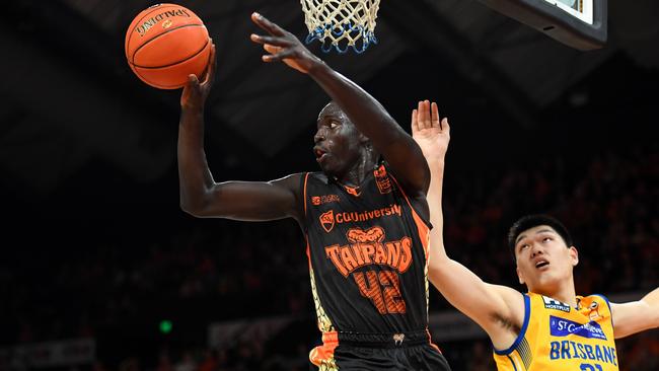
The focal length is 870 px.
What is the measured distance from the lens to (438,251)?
4336mm

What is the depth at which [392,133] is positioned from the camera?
3363 mm

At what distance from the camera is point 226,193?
355cm

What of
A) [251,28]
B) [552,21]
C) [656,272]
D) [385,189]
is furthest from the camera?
[251,28]

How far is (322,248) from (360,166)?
1.37 ft

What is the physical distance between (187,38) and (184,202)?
68 cm

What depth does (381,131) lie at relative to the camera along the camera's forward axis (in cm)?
334

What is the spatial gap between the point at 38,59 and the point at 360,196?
45.9 feet

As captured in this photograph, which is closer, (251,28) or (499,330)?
(499,330)

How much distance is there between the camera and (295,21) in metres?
13.9

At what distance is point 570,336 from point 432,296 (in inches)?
345

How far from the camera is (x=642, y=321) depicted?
4.88 m

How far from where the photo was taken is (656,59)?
15828 mm

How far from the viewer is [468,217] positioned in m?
15.8

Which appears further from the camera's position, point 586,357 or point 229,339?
point 229,339

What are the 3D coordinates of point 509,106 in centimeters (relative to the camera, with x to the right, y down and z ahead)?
(356, -155, 1727)

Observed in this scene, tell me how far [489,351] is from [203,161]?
9171mm

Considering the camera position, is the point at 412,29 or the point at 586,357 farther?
the point at 412,29

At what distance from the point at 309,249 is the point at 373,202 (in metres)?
0.33

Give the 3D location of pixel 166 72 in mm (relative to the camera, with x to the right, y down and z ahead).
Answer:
(-672, -467, 3607)

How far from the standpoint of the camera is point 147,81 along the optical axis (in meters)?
3.68

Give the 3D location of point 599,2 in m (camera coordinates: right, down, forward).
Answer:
(1.52, -1.03, 4.91)

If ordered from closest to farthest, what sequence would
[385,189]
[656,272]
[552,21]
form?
1. [385,189]
2. [552,21]
3. [656,272]
